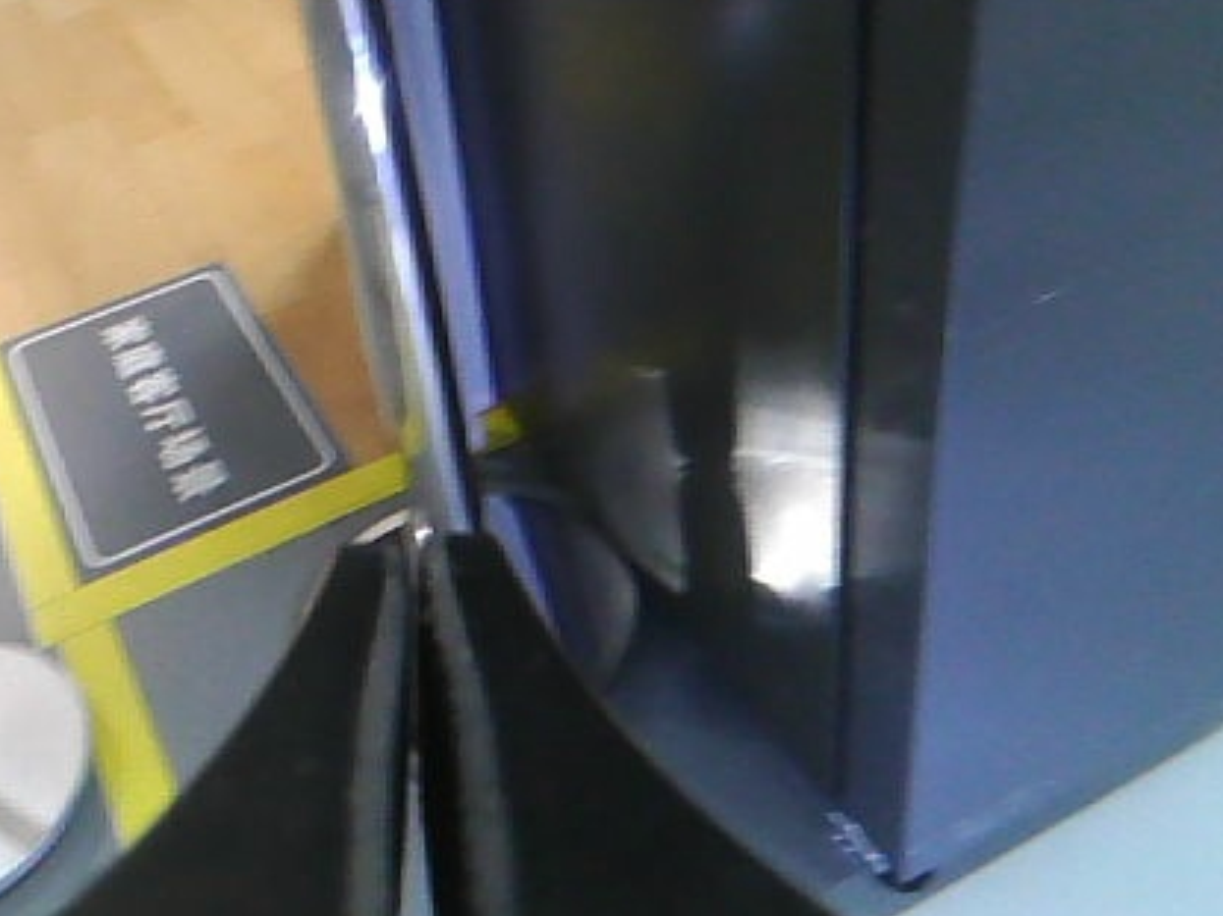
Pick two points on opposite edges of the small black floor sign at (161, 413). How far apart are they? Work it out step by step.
Actual size ≈ 29.0 cm
Edges: (44, 463), (284, 363)
Size in the image = √((284 − 44)² + (463 − 363)²) = 260 px
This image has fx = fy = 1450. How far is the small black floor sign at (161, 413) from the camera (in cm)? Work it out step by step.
Distance from the camera = focal length × actual size ÷ size in the image = 1450 × 29.0 ÷ 260 = 161.7 cm
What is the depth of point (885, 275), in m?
0.776
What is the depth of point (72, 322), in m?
1.830
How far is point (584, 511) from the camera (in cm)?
140.5
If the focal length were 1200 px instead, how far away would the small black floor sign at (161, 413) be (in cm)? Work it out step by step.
Distance from the camera = focal length × actual size ÷ size in the image = 1200 × 29.0 ÷ 260 = 133.8 cm
